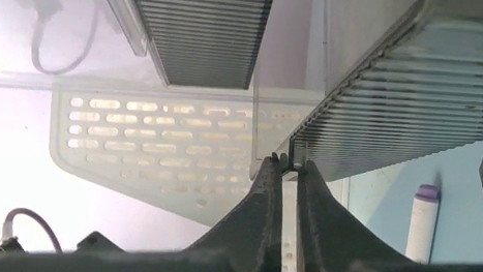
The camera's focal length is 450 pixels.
Operator: Can you confirm the purple cap lies to the right of the end effector? True or false?
Robot: true
Operator: Would a 7.1 cm advance of the TCP along its approach vector fall short of the purple cap? True or false?
Robot: false
